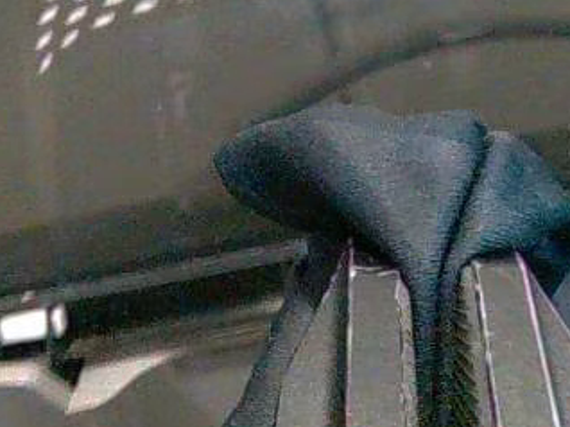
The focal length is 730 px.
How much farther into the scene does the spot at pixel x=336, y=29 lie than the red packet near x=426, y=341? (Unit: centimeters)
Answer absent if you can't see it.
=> absent
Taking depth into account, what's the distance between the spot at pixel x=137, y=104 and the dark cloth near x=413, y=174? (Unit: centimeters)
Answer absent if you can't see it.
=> 21.1 centimetres or so.
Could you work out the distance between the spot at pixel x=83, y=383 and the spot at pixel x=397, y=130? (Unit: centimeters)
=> About 22.8 centimetres apart.
